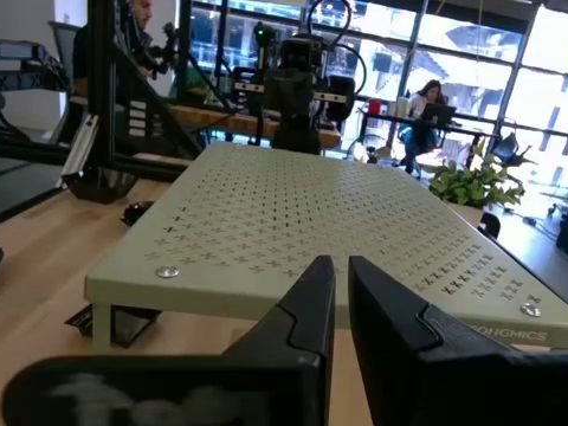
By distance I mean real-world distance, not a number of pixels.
Input: I'm wondering how far the point at [139, 245] is from the point at [565, 227].
Output: It comes to 397.5 centimeters.
Input: Would the point at [565, 227] be more than 200 centimeters from the camera in this shot?
Output: yes
Input: From where this photo was taken, how far away is the point at [295, 348]?
Output: Looks like 5.9 centimeters.
Input: What distance is the mat at [315, 213] from the camera at?
Output: It's roughly 26.7 centimeters from the lens.
